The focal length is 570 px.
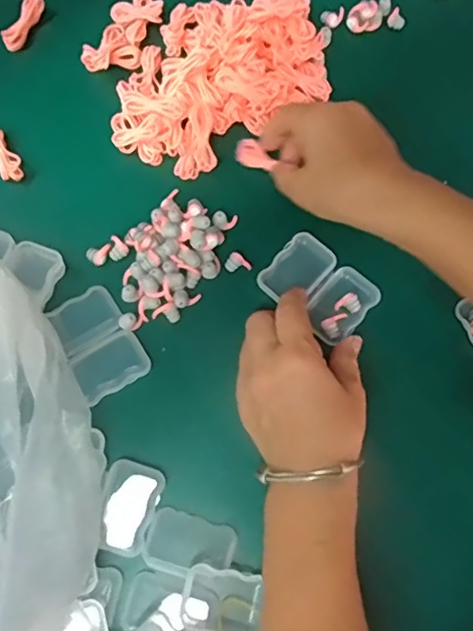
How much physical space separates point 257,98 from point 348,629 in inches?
14.09

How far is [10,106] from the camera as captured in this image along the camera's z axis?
458 mm

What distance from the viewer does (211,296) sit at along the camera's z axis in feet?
1.344

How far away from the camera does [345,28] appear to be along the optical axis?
0.488 m

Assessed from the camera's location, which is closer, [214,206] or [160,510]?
[160,510]

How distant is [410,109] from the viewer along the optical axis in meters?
0.506

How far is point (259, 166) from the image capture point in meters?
0.438

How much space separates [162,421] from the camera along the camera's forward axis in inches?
15.00

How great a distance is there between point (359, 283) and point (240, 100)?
6.62 inches

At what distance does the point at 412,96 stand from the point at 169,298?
0.291 meters

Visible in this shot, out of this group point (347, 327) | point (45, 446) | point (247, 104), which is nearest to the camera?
point (45, 446)

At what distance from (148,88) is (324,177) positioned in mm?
180

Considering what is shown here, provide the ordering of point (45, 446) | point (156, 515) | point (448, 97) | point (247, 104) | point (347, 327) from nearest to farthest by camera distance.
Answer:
point (45, 446) → point (156, 515) → point (347, 327) → point (247, 104) → point (448, 97)

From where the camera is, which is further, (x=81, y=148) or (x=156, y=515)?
(x=81, y=148)

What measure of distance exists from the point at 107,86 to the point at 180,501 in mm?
329

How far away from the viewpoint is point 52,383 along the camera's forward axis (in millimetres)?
336

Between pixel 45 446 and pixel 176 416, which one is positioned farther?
pixel 176 416

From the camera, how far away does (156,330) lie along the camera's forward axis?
401 mm

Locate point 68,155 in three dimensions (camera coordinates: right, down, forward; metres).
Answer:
(-0.131, -0.124, 0.443)

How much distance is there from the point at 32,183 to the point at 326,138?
22.5 cm

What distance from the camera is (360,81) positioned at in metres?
0.497

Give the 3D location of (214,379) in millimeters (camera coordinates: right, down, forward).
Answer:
(-16, 45, 399)

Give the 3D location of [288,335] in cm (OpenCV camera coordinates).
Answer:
(3.2, 1.2, 35.0)
